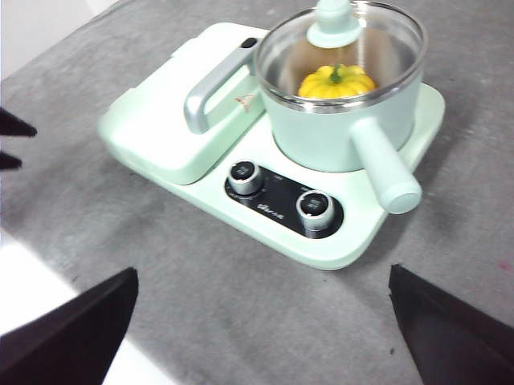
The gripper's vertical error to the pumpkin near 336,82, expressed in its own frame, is 0.042 meters up.
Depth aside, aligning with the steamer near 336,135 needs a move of 0.065 meters right and 0.001 meters up.
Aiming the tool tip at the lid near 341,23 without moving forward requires 0.067 meters right and 0.094 meters up.
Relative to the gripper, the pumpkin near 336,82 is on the right.
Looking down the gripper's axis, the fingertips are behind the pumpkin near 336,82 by 0.287 meters.
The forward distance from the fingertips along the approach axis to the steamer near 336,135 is 0.216 meters.
